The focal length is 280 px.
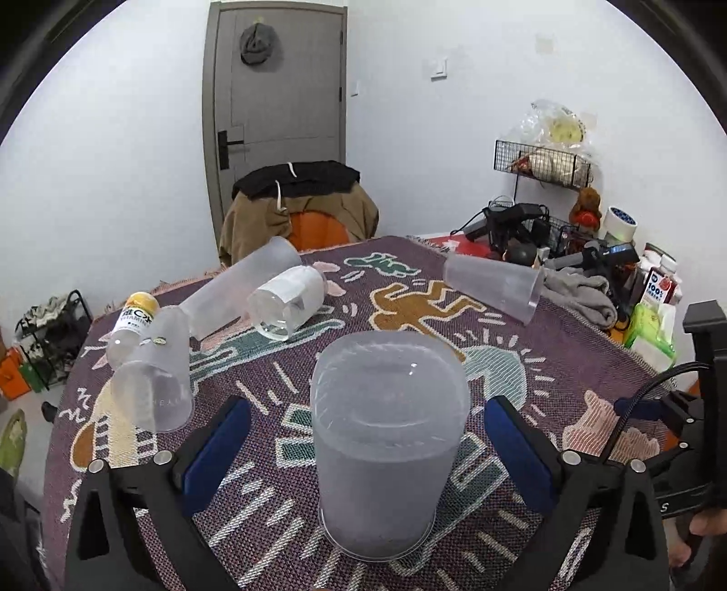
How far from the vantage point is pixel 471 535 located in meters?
0.149

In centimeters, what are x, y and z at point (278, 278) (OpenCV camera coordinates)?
(-10.8, -4.6, 33.3)

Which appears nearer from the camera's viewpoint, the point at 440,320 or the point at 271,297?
the point at 271,297

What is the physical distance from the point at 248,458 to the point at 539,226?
72.6 centimetres

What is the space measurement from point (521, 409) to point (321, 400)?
24.5cm

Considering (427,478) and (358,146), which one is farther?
(358,146)

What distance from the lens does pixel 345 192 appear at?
38.69 inches

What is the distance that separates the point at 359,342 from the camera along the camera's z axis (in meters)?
0.103

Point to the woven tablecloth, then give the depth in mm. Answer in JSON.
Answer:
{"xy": [568, 364], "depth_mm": 289}

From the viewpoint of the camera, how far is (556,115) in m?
0.502

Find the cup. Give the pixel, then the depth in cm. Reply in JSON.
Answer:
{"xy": [386, 446], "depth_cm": 7.4}

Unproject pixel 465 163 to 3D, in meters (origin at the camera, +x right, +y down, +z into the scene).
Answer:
(0.383, -0.586, 0.914)

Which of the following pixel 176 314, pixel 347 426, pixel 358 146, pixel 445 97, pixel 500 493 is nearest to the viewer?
pixel 347 426

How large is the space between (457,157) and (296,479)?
3.721 feet

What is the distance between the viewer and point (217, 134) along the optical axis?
1.150 metres

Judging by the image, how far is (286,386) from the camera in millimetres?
274

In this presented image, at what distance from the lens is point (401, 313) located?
38.8 cm

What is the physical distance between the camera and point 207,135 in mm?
1121
